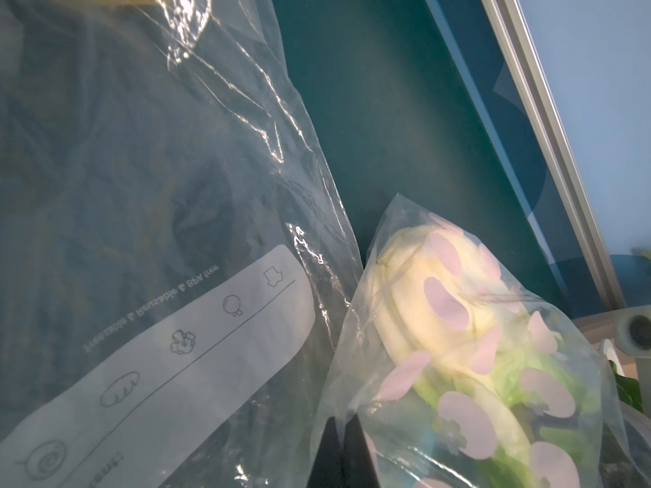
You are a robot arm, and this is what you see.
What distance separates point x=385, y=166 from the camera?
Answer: 243 mm.
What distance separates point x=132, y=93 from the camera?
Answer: 129 mm.
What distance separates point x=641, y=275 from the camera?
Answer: 451 mm.
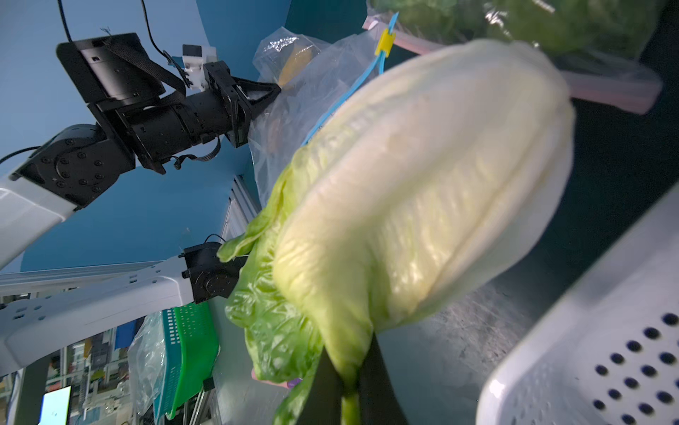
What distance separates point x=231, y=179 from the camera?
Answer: 705 mm.
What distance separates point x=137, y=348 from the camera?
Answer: 744 mm.
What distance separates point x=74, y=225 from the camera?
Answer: 545 mm.
